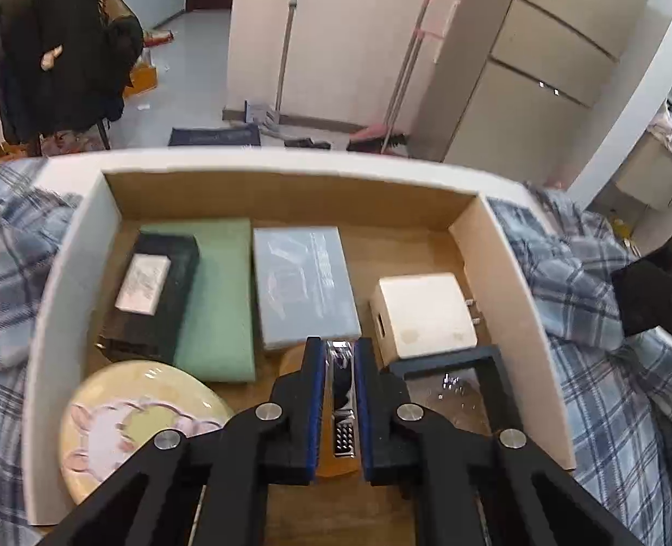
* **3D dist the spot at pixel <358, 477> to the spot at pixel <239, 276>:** 11.6 centimeters
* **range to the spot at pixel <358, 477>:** 13.3 centimeters
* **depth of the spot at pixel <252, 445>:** 6.7 centimeters
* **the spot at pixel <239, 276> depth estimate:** 17.0 centimeters
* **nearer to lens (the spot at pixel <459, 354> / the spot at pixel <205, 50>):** the spot at pixel <459, 354>
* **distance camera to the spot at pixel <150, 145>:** 128.6 centimeters
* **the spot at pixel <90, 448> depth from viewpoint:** 7.6 centimeters
